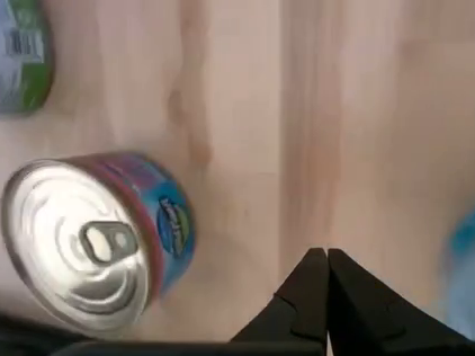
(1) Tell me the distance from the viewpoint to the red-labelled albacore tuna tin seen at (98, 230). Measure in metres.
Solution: ~0.166 m
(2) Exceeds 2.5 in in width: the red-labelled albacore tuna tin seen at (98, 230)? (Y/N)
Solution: Y
